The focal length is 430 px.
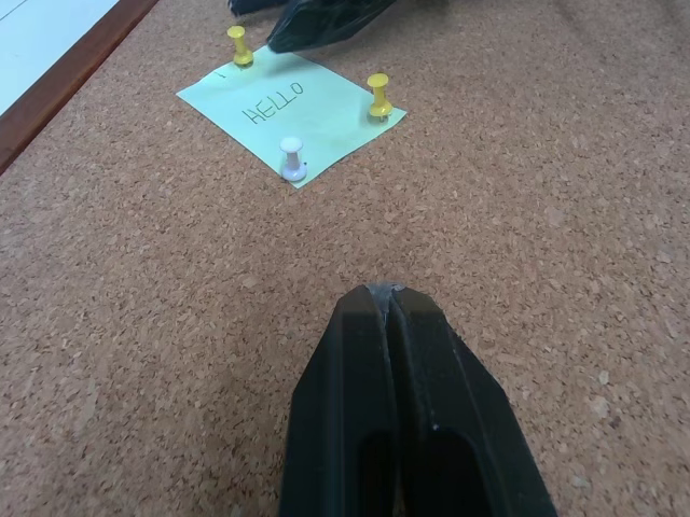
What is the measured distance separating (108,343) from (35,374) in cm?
1.8

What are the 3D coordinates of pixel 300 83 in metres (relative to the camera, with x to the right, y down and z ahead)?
(-0.018, -0.069, 0.166)

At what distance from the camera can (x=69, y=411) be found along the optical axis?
9.6 cm

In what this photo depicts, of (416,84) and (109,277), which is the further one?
(416,84)

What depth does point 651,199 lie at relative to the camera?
0.407 ft

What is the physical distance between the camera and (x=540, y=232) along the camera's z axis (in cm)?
11.9

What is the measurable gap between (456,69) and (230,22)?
0.360ft

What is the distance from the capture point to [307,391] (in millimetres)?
69

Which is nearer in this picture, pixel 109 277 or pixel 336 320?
pixel 336 320

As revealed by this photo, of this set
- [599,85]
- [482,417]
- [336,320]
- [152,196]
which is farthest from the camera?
[599,85]

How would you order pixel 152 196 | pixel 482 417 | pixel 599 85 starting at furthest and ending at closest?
pixel 599 85 → pixel 152 196 → pixel 482 417

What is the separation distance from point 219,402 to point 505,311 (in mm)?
72

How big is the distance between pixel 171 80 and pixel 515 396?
17.0 centimetres

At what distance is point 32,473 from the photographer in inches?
3.50

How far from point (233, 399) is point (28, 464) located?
1.77 inches

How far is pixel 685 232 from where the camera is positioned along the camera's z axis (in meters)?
0.117

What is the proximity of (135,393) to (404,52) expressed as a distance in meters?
0.160

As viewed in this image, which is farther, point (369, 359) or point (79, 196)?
point (79, 196)

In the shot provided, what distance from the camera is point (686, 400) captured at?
9.2 centimetres

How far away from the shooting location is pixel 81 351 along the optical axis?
10.4 cm

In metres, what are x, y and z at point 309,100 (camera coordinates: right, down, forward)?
(-0.013, -0.060, 0.159)

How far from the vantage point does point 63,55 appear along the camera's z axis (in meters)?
0.184

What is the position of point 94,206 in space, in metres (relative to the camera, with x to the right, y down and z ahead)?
(-0.079, -0.017, 0.132)
